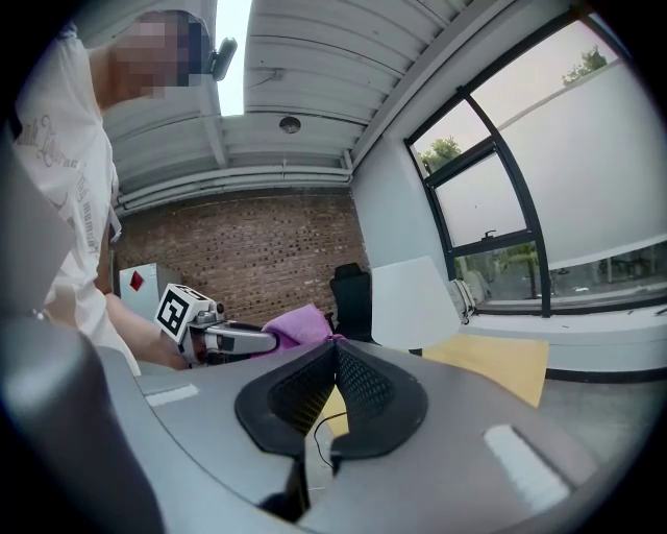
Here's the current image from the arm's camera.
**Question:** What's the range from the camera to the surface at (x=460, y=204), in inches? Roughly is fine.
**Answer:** ~52 inches.

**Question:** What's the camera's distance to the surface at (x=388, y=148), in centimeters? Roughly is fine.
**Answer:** ~166 centimeters.

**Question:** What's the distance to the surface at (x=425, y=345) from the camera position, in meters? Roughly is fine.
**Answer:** ~0.25 meters.

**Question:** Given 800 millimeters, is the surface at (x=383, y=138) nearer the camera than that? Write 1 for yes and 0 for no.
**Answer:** 0

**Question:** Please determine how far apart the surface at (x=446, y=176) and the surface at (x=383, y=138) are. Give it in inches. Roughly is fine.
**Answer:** ~38 inches.

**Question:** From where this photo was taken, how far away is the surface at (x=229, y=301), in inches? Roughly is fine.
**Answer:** ~68 inches.

